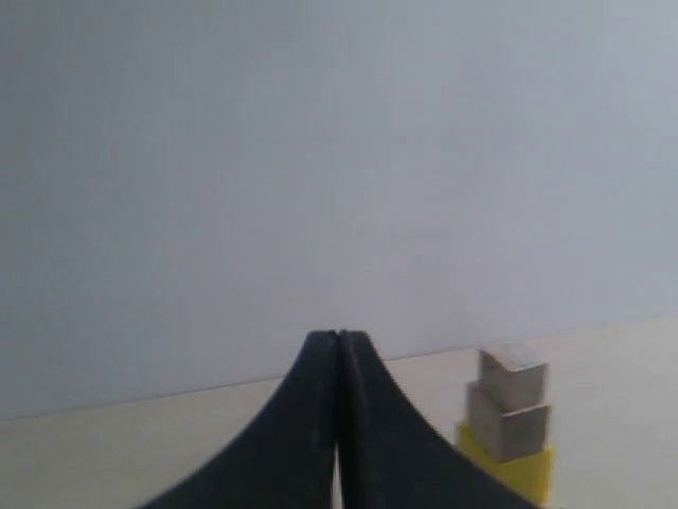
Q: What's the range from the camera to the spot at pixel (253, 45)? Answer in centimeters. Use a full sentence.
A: Seen from the camera, the spot at pixel (253, 45) lies at a depth of 60.7 cm.
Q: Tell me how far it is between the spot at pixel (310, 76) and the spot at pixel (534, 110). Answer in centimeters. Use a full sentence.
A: The vector from the spot at pixel (310, 76) to the spot at pixel (534, 110) has a length of 33.2 cm.
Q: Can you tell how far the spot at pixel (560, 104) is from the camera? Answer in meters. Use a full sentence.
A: The distance from the camera to the spot at pixel (560, 104) is 0.757 m.
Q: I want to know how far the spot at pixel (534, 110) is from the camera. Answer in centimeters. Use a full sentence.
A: The depth of the spot at pixel (534, 110) is 74.8 cm.
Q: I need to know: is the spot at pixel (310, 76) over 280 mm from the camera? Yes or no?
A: Yes.
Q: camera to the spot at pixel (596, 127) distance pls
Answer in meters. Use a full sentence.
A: From where the picture was taken, the spot at pixel (596, 127) is about 0.790 m away.
